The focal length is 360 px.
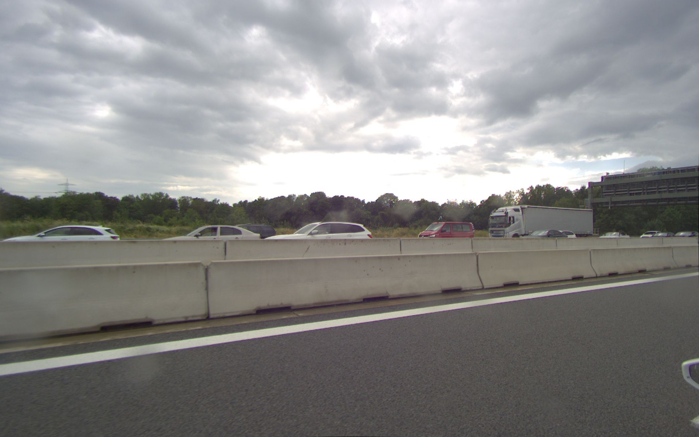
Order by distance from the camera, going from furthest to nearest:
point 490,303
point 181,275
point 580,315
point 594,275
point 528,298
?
point 594,275 → point 528,298 → point 490,303 → point 580,315 → point 181,275

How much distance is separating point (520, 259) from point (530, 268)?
47 centimetres

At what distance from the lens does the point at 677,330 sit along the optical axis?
5.12 meters

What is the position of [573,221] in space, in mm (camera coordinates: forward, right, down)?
(43251, 26744, 106)

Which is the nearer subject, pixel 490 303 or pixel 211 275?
pixel 211 275

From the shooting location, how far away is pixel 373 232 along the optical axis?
588 inches

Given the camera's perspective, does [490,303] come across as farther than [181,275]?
Yes

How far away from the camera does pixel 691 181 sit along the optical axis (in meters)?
54.2

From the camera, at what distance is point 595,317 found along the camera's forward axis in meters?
5.74

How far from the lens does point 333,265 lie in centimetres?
661

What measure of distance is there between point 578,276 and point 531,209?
3178 centimetres

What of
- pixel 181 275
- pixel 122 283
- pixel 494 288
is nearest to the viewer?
pixel 122 283

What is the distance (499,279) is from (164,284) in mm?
7254

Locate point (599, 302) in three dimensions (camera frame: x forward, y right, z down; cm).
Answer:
(680, 470, 148)

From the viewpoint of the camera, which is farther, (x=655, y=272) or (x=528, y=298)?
(x=655, y=272)

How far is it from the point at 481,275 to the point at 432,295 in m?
1.71

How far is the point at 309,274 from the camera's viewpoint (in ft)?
20.9

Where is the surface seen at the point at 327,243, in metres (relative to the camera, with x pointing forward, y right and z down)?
(11.45, -0.77, 0.70)

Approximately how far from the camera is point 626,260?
12265mm

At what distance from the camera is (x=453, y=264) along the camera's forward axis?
26.7ft

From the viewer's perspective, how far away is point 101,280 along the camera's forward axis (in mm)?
4811

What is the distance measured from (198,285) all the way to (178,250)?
439cm

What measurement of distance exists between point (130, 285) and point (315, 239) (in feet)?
21.5
